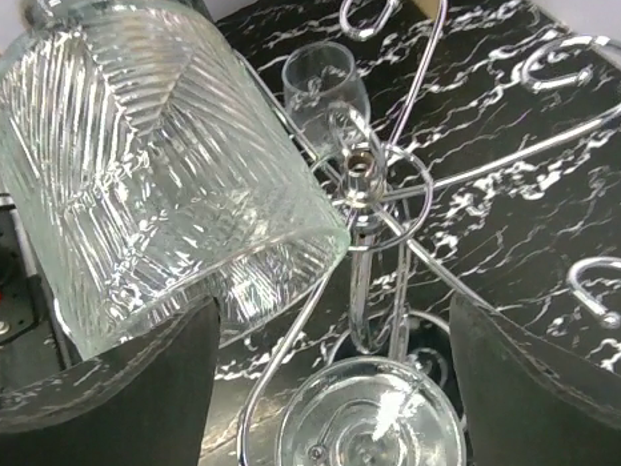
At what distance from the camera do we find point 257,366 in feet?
1.742

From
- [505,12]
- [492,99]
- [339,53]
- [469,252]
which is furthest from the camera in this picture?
[505,12]

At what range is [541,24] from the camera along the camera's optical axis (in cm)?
69.2

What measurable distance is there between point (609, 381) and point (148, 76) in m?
0.123

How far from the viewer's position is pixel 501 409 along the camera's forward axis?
0.100 meters

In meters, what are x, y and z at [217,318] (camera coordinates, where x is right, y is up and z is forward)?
(-0.026, -0.025, 0.150)

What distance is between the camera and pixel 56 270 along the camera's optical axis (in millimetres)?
132

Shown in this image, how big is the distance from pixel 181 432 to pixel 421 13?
0.753 metres

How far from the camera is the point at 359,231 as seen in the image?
223mm

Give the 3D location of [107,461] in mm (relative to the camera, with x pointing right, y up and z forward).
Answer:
(-31, -35, 80)

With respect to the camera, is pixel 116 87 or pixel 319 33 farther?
pixel 319 33

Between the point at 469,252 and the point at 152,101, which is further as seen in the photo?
the point at 469,252

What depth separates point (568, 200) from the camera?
552 millimetres

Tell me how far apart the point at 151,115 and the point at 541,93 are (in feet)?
2.014

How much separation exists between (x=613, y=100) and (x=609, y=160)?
0.092 meters

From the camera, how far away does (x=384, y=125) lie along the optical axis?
658 mm

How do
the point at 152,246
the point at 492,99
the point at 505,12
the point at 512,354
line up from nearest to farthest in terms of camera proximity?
the point at 512,354 < the point at 152,246 < the point at 492,99 < the point at 505,12

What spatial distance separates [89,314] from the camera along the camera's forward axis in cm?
12.6

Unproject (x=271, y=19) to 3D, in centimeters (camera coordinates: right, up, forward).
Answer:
(-6.0, 32.9, 81.1)

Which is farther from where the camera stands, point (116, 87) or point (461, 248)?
point (461, 248)

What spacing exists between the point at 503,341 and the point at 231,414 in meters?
0.453

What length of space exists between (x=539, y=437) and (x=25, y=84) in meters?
0.140

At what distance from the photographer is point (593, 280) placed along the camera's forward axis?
0.502 metres
